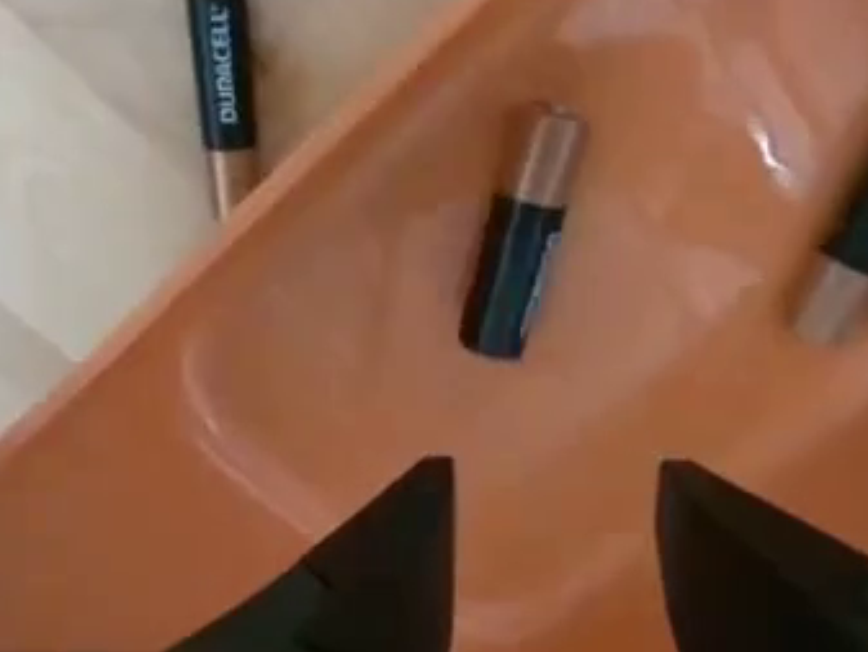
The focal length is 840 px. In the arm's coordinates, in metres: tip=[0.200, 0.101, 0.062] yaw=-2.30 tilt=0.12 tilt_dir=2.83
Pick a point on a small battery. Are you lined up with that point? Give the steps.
Small battery: pixel (526, 204)
Spot straight below the gripper: (527, 308)
Offset right in the image ≈ 0.000 m
Offset up in the image ≈ 0.020 m
Image right, in the arm's axes = (cos(yaw), sin(yaw)) = (cos(-2.30), sin(-2.30)) = (-0.666, -0.746)
Image up, in the arm's axes = (-sin(yaw), cos(yaw)) = (0.746, -0.666)
Move = offset right * image right + offset up * image up = 0.000 * (-0.666, -0.746) + 0.020 * (0.746, -0.666) = (0.015, -0.013) m
New position = tip + move = (0.200, 0.101) + (0.015, -0.013) = (0.215, 0.088) m
Distance to move = sqrt(0.015^2 + (-0.013)^2) = 0.01985 m
Lined up (within 0.02 m)? 0.01985 < 0.02, so yes
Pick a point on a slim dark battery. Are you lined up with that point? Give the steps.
Slim dark battery: pixel (217, 11)
Spot straight below the gripper: (527, 308)
Offset right in the image ≈ -0.052 m
Offset up in the image ≈ 0.053 m
Image right, in the arm's axes = (cos(yaw), sin(yaw)) = (cos(-2.30), sin(-2.30)) = (-0.666, -0.746)
Image up, in the arm's axes = (-sin(yaw), cos(yaw)) = (0.746, -0.666)
Move = offset right * image right + offset up * image up = -0.052 * (-0.666, -0.746) + 0.053 * (0.746, -0.666) = (0.074, 0.003) m
New position = tip + move = (0.200, 0.101) + (0.074, 0.003) = (0.274, 0.104) m
Distance to move = sqrt(0.074^2 + 0.003^2) = 0.074 m
Lined up (within 0.02 m)? 0.074 >= 0.02, so no
